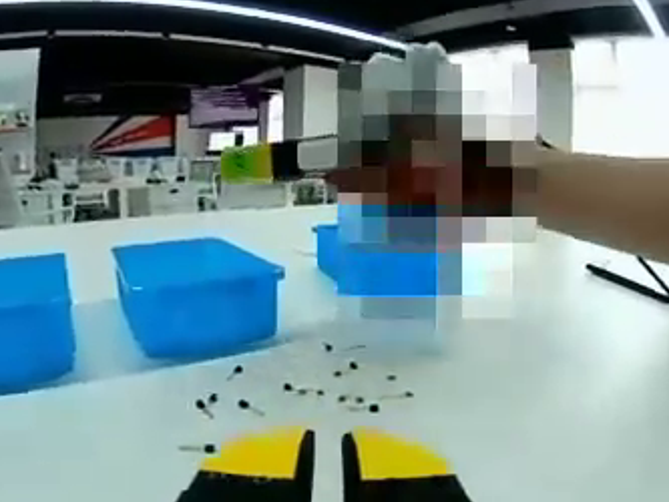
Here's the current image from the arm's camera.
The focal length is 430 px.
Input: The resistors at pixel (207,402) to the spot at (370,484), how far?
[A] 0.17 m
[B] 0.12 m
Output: A
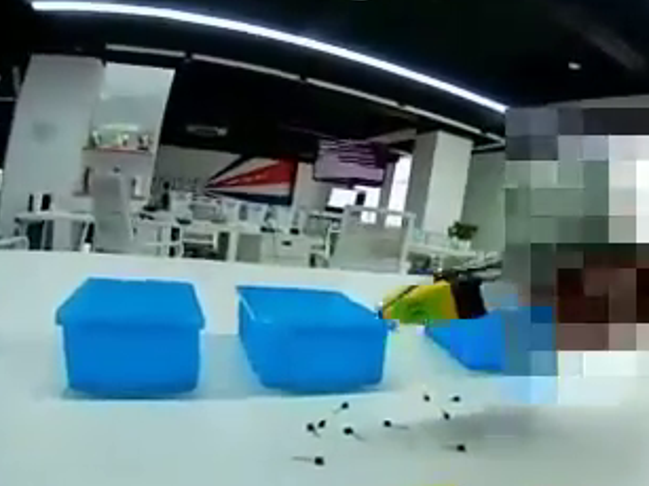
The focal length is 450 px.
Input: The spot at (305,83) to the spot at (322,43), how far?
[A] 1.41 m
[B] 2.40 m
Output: A
